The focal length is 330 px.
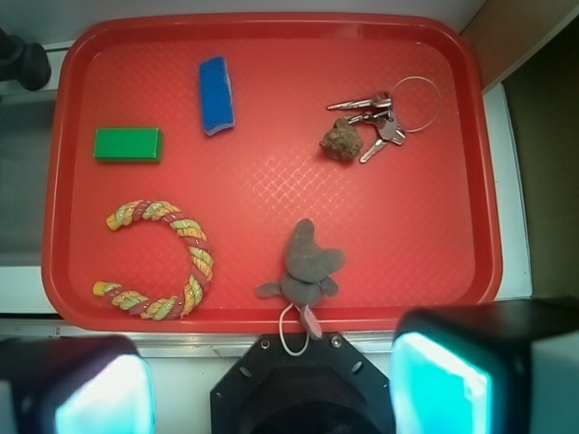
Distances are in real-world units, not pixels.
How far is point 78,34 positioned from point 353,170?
0.32m

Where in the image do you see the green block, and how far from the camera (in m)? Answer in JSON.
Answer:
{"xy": [128, 145], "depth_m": 0.284}

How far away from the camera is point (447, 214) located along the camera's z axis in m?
0.30

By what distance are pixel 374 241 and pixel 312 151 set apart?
0.328 ft

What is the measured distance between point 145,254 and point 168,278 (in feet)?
0.10

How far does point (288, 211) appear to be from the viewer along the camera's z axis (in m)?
0.29

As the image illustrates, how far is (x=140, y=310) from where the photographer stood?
10.30 inches

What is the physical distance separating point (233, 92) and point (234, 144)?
52mm

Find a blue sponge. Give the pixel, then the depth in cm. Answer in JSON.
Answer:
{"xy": [216, 94], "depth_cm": 29.5}

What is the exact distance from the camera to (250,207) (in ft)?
0.96

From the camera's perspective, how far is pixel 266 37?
0.32 metres

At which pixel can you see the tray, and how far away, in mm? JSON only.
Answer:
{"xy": [270, 40], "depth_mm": 316}

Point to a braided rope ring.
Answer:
(202, 264)

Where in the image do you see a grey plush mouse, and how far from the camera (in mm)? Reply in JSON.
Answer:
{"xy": [308, 264], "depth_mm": 247}

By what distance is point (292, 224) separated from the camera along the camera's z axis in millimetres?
293

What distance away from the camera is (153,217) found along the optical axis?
27.9 cm

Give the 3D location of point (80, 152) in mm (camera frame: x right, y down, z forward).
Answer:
(-199, -62, 294)

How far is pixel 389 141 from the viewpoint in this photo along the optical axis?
1.008 feet

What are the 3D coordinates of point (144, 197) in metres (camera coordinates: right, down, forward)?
(-0.133, -0.018, 0.290)
